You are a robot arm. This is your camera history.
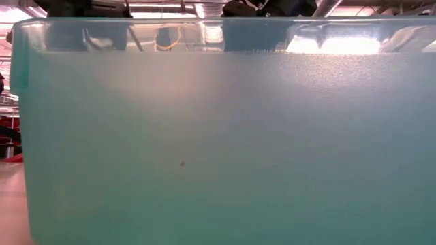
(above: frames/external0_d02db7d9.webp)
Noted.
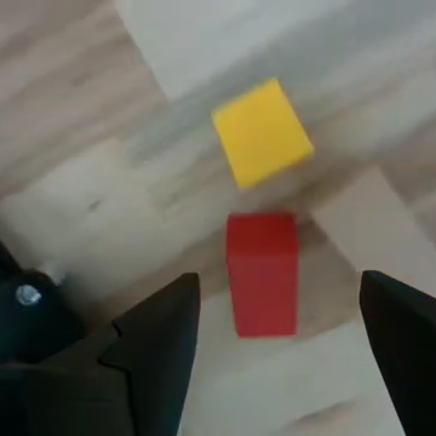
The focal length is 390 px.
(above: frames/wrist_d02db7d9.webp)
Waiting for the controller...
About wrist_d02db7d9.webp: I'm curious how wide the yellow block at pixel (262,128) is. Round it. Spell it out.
three centimetres
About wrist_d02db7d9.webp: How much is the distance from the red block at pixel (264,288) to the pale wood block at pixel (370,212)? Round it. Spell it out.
six centimetres
